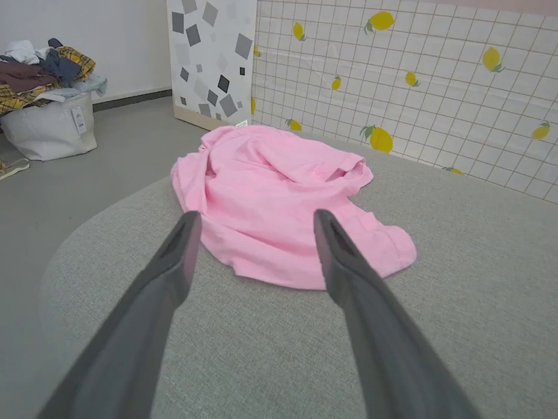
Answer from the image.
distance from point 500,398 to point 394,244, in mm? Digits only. 125
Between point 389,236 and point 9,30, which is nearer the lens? point 389,236
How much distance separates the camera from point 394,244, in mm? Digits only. 274
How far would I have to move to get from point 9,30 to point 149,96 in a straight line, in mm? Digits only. 711
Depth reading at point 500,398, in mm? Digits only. 198
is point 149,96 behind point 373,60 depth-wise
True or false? True.
